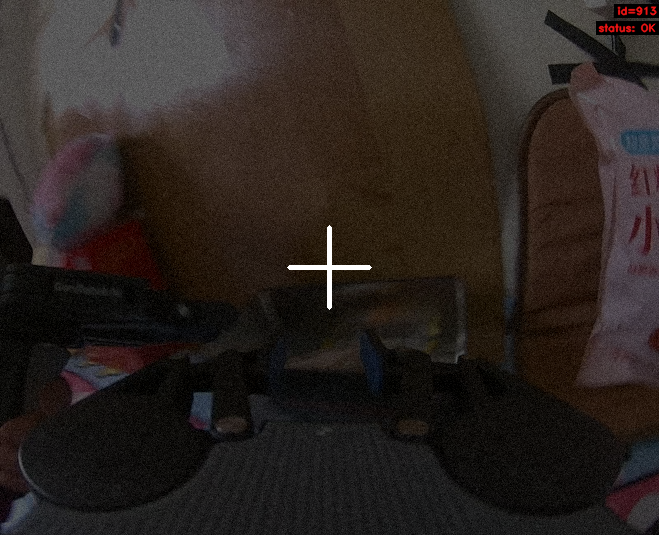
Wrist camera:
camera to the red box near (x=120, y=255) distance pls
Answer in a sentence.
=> It's 33 cm away.
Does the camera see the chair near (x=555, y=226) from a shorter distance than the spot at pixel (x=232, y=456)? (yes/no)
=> No
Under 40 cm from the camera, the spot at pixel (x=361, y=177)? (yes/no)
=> Yes
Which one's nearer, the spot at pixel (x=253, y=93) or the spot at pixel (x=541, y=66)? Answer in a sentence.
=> The spot at pixel (x=541, y=66) is closer.
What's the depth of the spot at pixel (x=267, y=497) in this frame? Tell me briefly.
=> About 4 cm from the camera.
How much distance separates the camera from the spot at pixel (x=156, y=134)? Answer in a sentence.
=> That's 31 cm.
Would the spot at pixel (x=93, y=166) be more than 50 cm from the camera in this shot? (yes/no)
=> No
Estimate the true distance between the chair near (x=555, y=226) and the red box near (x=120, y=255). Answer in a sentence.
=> The distance is about 47 cm.
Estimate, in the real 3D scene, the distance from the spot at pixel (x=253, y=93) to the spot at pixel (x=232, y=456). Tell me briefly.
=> Roughly 28 cm.
